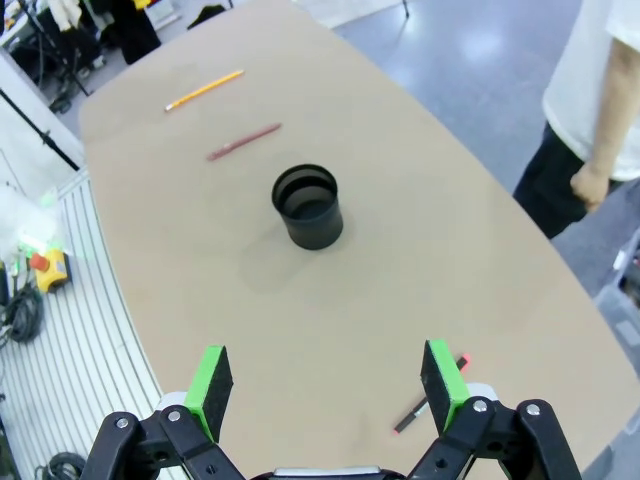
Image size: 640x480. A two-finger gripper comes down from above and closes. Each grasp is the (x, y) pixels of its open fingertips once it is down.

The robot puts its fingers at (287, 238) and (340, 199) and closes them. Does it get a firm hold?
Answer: Yes

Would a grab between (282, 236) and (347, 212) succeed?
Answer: Yes

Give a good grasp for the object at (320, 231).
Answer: [[281, 229], [344, 219]]

